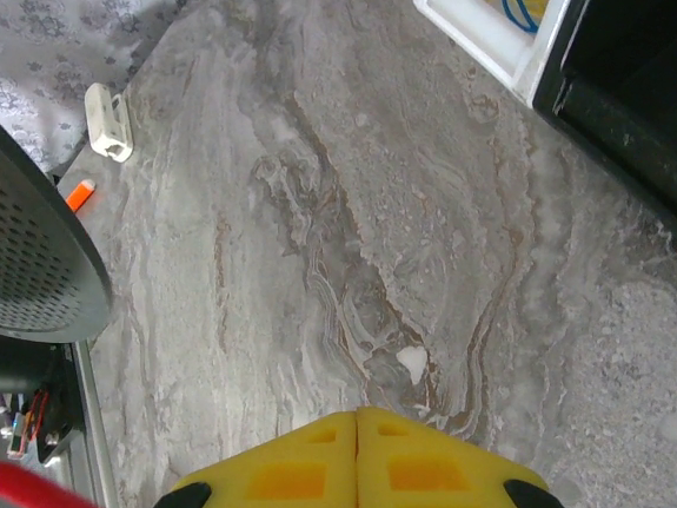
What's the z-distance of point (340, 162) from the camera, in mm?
341 millimetres.

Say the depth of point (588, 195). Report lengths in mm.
233 millimetres.

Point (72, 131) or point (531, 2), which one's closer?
Point (531, 2).

